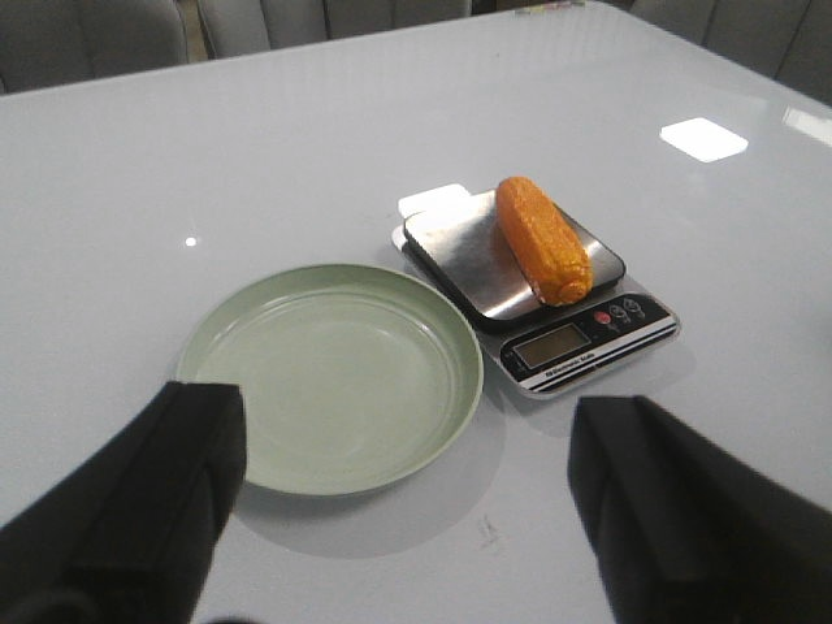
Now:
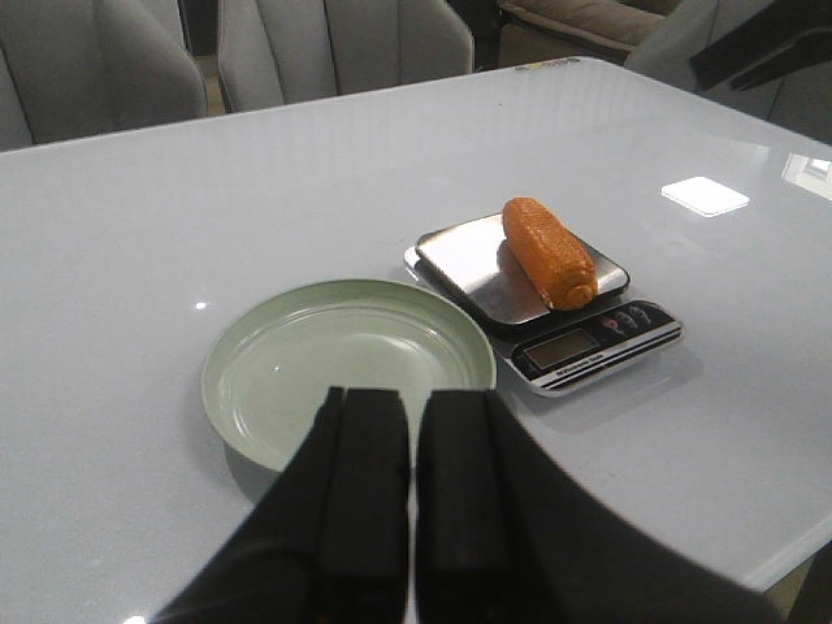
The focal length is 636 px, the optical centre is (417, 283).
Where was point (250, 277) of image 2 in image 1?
[231, 255]
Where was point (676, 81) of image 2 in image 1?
[685, 28]
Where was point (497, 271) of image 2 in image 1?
[488, 259]
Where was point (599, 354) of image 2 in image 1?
[591, 352]
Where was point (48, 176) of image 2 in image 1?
[17, 133]
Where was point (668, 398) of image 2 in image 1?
[659, 398]
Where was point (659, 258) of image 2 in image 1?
[657, 238]
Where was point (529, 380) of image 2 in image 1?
[518, 381]
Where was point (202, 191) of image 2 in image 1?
[180, 154]
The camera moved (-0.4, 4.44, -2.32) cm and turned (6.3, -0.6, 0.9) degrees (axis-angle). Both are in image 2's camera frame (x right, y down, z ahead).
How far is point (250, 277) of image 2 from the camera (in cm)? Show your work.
Match in image 1: (231, 255)
Lens distortion: small
Corrected for the turn = (231, 255) rotated by (-6.3, 0.6, -0.9) degrees = (238, 328)
Shift in y = 328 - 277 = 51 px
Pixels from centre = 328 - 283 = 45 px
Depth = (focal length * move down - pixels from centre * move ahead) / shift = (636 * 4.44 - 45 * (-2.32)) / 51 = (2823.84 - (-104.4)) / 51 = 2928.24 / 51 = 57.4 cm
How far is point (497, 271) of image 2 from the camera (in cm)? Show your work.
Match in image 1: (488, 259)
Lens distortion: small
Corrected for the turn = (488, 259) rotated by (-6.3, 0.6, -0.9) degrees = (495, 328)
Shift in y = 328 - 271 = 57 px
Pixels from centre = 328 - 283 = 45 px
Depth = (focal length * move down - pixels from centre * move ahead) / shift = (636 * 4.44 - 45 * (-2.32)) / 57 = (2823.84 - (-104.4)) / 57 = 2928.24 / 57 = 51.4 cm
